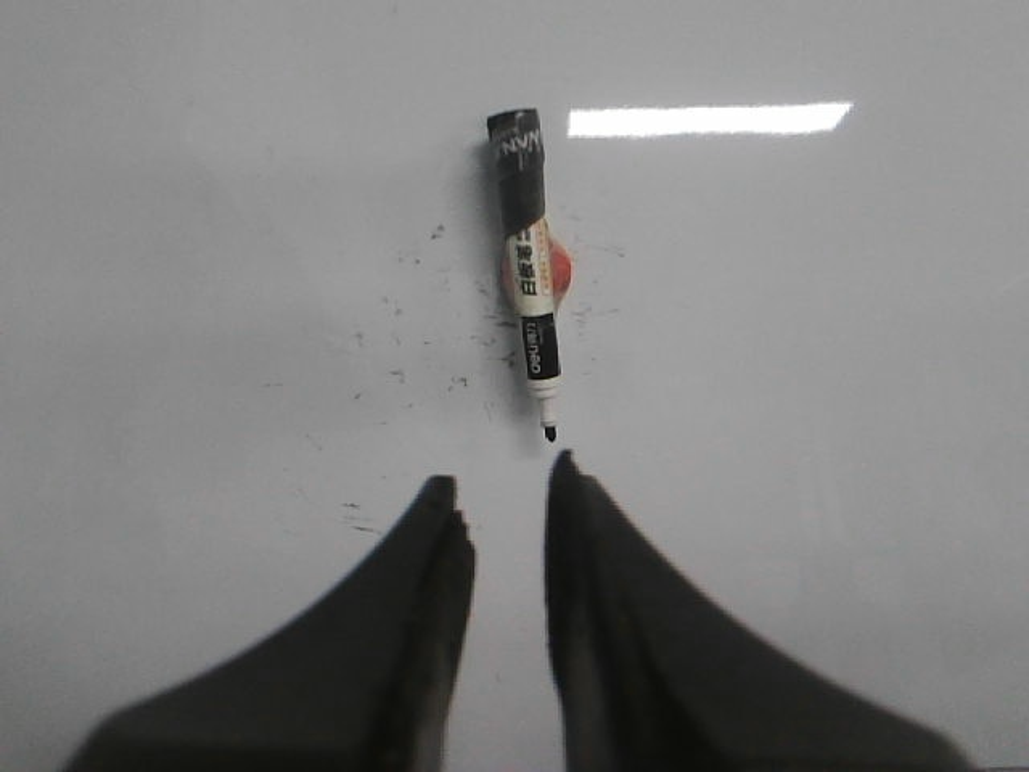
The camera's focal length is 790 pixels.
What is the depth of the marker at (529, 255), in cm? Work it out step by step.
Actual size ≈ 13.6 cm
Edges: (511, 112), (553, 440)
Size in pixels = sqrt((553 - 511)^2 + (440 - 112)^2) = 331 px
Depth = focal length * actual size / size in pixels = 790 * 13.6 / 331 = 32.5 cm
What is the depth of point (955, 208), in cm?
33.5
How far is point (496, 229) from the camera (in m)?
0.34
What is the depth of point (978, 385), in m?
0.35
